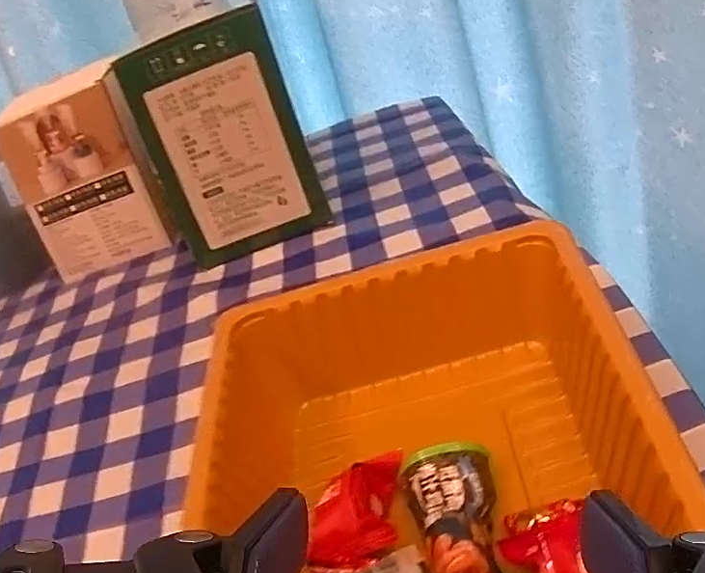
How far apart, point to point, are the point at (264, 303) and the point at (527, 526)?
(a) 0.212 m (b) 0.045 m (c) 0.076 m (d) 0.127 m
a
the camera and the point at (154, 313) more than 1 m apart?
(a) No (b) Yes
a
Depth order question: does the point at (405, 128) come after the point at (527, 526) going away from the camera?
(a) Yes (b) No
a
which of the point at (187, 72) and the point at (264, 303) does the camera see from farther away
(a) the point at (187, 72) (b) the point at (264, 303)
a
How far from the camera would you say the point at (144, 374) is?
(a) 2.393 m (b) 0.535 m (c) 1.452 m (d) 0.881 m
b
